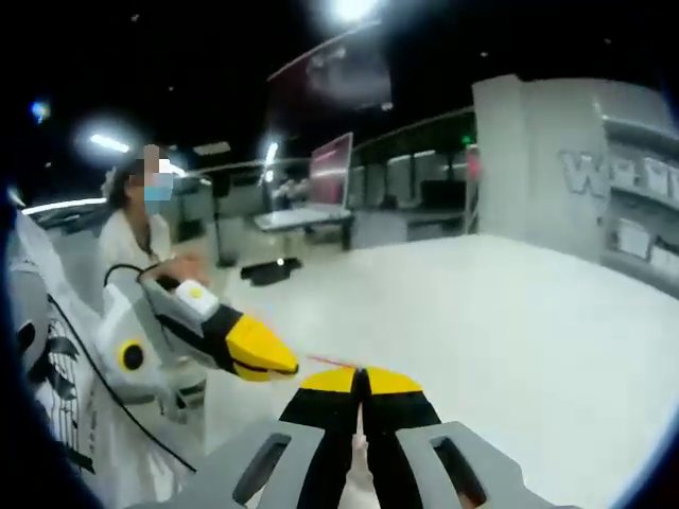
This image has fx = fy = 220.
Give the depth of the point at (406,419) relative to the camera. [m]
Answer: 0.061 m
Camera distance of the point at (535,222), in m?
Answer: 1.887 m
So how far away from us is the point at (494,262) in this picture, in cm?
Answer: 58.5 cm
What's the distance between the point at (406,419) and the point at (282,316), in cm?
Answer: 33.8 cm
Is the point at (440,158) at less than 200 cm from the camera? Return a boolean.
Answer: false
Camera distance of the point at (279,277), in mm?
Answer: 516 mm
